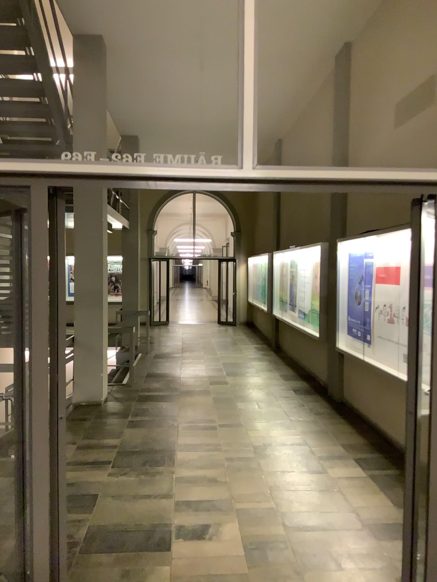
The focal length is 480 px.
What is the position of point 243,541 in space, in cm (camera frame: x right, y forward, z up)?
(17, 310, -165)

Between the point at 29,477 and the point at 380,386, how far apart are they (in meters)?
3.83

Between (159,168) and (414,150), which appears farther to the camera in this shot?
(414,150)

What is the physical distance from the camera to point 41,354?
2064 mm

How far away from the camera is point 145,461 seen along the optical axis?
4363 millimetres

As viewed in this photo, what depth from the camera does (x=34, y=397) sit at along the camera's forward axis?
6.57 feet

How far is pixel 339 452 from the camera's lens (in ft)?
15.3

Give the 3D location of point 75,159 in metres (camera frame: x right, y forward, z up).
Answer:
(-0.58, 1.96, 0.51)

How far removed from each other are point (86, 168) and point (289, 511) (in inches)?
111

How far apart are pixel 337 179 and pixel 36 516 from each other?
188 cm

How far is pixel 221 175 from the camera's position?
6.57 feet

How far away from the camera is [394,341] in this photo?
469cm

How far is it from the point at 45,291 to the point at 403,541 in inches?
83.4

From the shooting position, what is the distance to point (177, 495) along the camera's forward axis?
372cm

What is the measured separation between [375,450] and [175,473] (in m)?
2.00

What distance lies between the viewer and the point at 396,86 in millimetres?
4797

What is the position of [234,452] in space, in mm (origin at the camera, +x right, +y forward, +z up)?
(160, 4578, -1595)

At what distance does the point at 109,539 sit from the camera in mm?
3107

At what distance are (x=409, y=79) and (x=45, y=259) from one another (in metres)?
4.04
